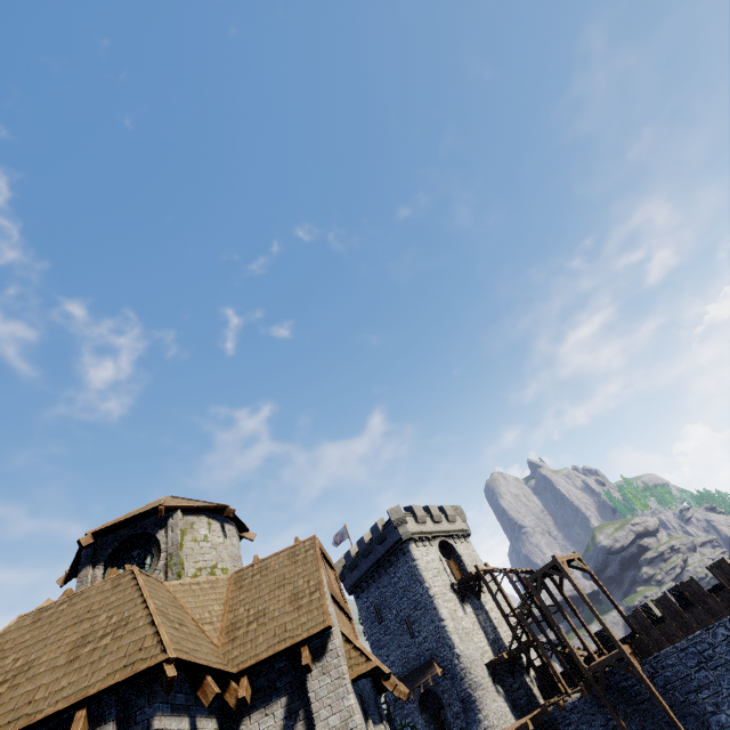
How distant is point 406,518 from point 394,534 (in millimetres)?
1945

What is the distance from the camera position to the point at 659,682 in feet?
72.9

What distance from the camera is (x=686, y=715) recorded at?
828 inches

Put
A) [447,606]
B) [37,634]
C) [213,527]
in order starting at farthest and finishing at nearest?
[447,606] > [213,527] > [37,634]

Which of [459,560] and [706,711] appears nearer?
[706,711]

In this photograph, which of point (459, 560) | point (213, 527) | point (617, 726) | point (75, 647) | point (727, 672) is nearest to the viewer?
point (75, 647)

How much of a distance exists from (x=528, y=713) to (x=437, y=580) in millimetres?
10149

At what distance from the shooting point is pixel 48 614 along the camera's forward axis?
30.4 feet

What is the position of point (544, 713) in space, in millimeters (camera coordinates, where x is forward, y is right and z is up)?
(24750, 12182, -23629)

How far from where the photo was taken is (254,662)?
884 cm

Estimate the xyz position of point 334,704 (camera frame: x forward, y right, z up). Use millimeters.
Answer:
(8375, -694, -7786)

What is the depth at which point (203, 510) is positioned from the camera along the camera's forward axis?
13977 mm

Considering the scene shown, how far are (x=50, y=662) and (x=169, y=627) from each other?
7.53 ft

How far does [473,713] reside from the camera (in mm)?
26234

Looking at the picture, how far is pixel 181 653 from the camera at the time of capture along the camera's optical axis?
24.1 ft

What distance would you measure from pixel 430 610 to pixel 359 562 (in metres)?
9.14

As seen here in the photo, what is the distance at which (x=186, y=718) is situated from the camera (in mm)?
7367

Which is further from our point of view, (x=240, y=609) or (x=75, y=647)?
(x=240, y=609)

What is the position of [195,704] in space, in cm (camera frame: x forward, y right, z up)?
(782, -363, -727)

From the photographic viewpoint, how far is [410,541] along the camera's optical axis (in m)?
34.6

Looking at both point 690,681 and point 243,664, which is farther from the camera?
point 690,681

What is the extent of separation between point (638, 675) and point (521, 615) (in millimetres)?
7486

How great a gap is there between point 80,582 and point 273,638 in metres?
7.51
